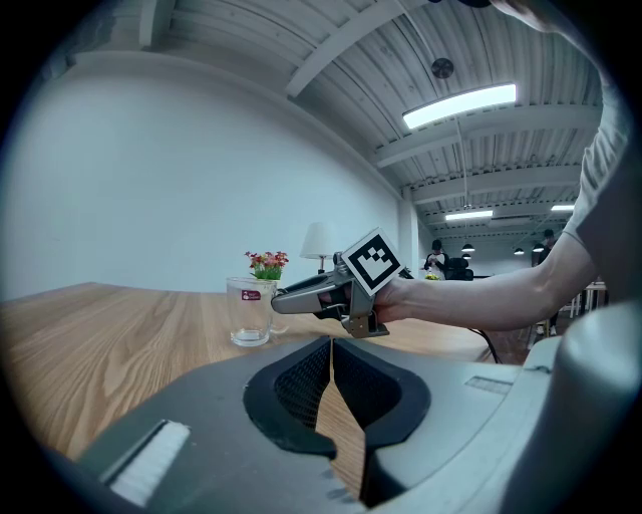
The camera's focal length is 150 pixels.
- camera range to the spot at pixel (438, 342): 21.4cm
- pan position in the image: pan not visible
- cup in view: true
